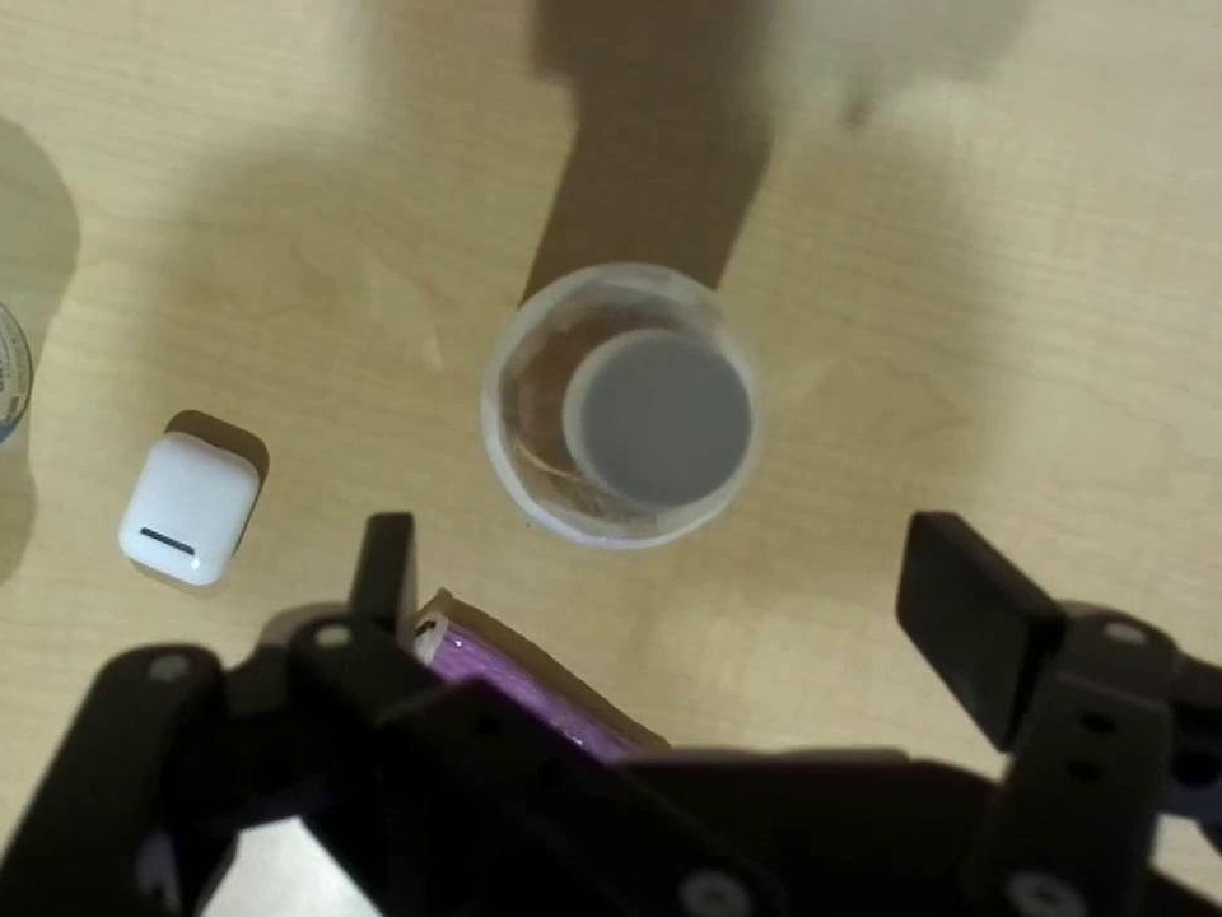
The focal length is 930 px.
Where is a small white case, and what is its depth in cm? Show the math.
Position in the image: (194, 498)
Opposite edges: (162, 572), (213, 447)
Span in the image = sqrt((213 - 162)**2 + (572 - 447)**2) = 135 px
Real span ~ 5.1 cm
Depth = focal length * real span / span in the image = 930 * 5.1 / 135 = 35.1 cm
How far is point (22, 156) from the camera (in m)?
0.363
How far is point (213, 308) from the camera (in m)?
0.367
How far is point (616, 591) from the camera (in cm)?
37.2
